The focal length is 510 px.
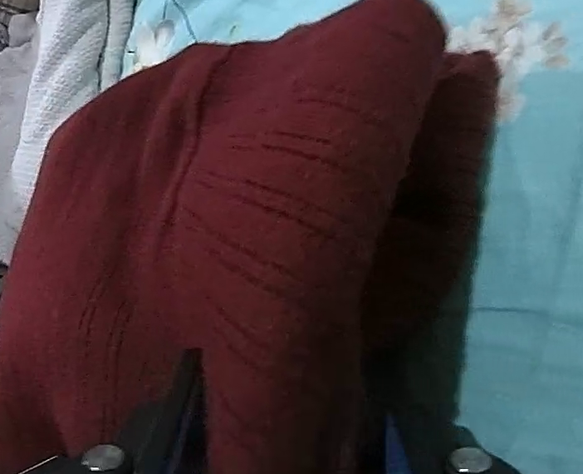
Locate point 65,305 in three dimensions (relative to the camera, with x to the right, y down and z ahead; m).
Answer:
(-0.080, 0.024, 0.168)

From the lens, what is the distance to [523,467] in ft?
0.343

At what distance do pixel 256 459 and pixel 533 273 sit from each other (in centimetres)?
7.9

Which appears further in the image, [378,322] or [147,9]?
[147,9]

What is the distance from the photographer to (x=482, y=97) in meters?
0.142

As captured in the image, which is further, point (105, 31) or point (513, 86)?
point (105, 31)

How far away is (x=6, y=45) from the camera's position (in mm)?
683

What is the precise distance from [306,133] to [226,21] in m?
0.237

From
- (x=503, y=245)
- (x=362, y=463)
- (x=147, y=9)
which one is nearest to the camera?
(x=362, y=463)

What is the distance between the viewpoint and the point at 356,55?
4.82 inches

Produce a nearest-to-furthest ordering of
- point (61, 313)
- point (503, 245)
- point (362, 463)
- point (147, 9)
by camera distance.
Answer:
point (362, 463)
point (503, 245)
point (61, 313)
point (147, 9)

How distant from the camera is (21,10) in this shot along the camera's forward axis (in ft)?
2.168

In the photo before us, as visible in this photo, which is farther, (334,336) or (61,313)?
(61,313)

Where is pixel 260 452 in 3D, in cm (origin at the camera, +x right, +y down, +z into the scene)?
(-0.6, 4.1, 9.3)

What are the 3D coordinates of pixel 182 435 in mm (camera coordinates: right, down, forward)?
(-19, 35, 86)

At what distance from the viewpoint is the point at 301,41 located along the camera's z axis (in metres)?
0.148

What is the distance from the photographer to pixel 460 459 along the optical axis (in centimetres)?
7.6

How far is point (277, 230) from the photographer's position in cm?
10.8

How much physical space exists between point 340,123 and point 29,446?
0.544 ft

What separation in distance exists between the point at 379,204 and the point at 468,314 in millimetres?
45

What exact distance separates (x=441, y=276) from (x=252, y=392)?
6.4 centimetres

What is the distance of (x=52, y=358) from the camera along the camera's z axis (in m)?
0.165

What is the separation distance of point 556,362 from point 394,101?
7.2cm
